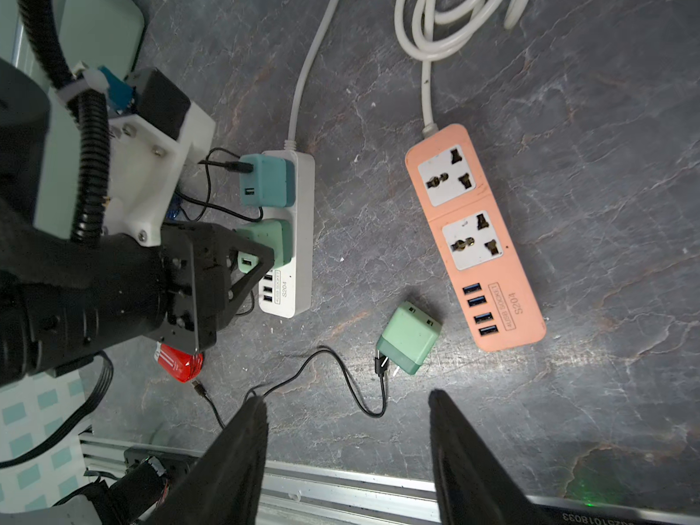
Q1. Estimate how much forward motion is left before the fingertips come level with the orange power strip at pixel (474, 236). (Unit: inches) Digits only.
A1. 5.5

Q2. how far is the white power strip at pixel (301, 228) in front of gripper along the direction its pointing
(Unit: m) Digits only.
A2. 0.218

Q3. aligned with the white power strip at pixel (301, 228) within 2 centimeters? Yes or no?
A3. No

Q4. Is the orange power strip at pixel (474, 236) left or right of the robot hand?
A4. right

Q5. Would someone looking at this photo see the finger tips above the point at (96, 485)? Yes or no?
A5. Yes

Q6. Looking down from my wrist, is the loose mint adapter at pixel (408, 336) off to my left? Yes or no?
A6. No

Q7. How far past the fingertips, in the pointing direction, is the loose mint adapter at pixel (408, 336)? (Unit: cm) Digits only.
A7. 13.7

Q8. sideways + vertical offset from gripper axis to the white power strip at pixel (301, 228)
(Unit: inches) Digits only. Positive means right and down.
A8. (-1.8, 0.9)

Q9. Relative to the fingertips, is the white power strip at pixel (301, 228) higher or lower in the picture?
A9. Higher

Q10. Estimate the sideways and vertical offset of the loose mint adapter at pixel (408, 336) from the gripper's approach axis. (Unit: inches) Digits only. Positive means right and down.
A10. (2.1, 3.4)

